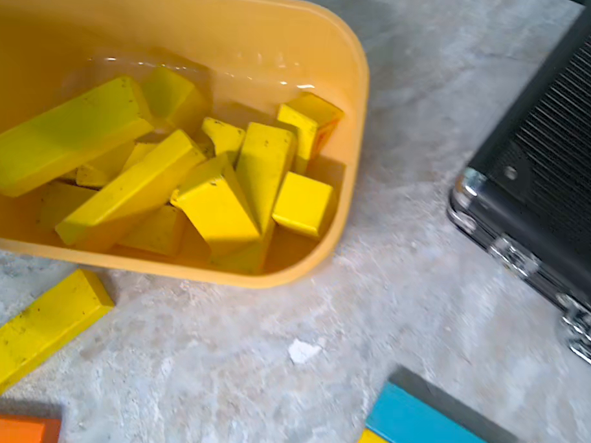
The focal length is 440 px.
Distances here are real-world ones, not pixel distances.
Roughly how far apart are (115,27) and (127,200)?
0.441 ft

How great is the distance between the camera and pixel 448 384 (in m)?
0.260

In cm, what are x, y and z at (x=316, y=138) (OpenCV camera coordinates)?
(1.7, -5.2, 30.5)

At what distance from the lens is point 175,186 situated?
0.303 meters

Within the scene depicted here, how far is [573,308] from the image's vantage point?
0.221 meters

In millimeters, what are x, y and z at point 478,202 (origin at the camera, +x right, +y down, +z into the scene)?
(103, -10, 230)

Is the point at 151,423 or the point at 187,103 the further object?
the point at 187,103

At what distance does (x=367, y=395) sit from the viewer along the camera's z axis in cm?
26.7

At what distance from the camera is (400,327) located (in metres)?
0.275

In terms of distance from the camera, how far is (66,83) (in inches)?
14.37

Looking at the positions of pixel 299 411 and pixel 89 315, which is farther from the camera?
pixel 89 315

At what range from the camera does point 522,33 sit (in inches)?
12.57

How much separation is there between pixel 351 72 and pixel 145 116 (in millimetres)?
125

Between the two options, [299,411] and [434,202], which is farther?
[434,202]

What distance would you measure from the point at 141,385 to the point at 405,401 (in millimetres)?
167

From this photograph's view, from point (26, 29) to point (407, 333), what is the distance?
32.6cm

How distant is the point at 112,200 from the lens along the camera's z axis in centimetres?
28.7

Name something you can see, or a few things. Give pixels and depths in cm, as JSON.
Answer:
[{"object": "tub", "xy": [33, 29], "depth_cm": 35.6}]
